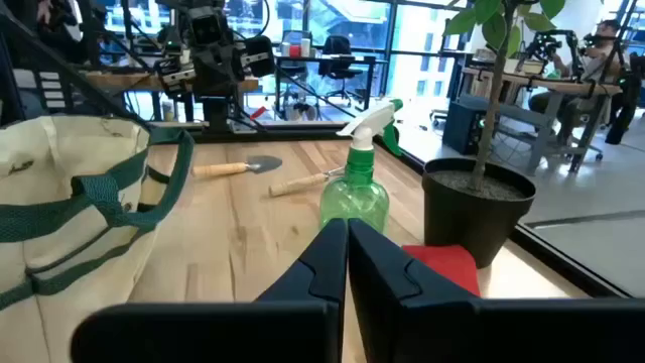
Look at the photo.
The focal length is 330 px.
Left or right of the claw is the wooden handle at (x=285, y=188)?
left

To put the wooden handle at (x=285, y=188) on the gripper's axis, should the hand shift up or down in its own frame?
down

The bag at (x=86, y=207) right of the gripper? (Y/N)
N.

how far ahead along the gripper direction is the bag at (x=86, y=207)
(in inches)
2.7

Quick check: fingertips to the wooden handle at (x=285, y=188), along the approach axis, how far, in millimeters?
372

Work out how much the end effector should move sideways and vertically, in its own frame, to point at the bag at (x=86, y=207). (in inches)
left 5.6; down 0.9

